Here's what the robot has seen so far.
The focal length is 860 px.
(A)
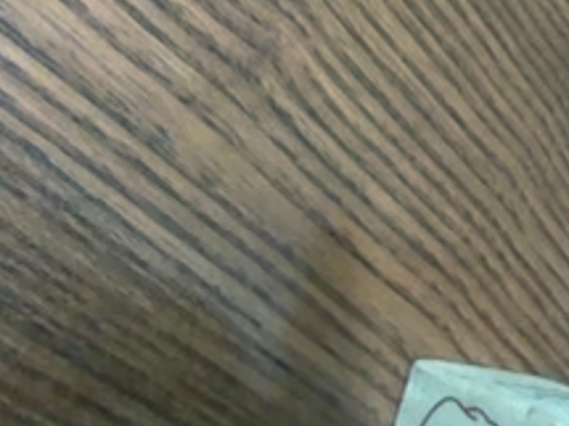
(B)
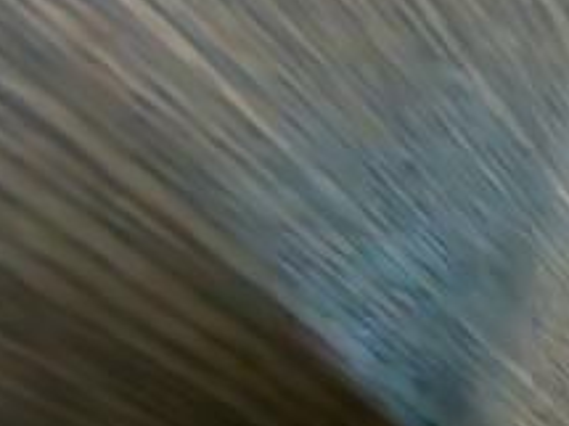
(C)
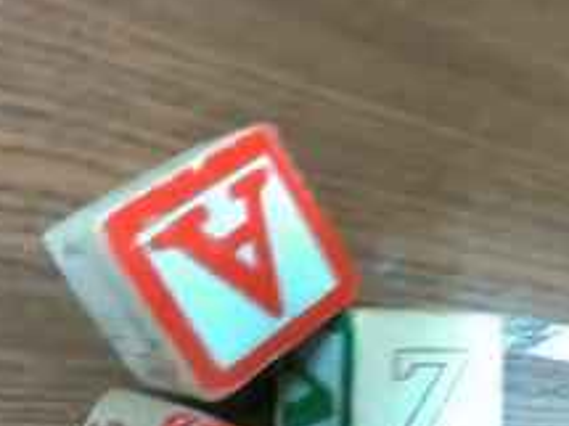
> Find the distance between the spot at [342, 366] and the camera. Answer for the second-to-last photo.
7.7 cm
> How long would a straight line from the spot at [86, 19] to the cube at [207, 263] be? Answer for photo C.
5.0 cm
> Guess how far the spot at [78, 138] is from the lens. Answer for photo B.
6.1 cm
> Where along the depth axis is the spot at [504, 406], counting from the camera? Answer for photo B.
8.6 cm
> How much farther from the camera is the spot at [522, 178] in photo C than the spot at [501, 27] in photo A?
7.1 cm
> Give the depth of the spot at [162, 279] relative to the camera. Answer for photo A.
9.9 cm
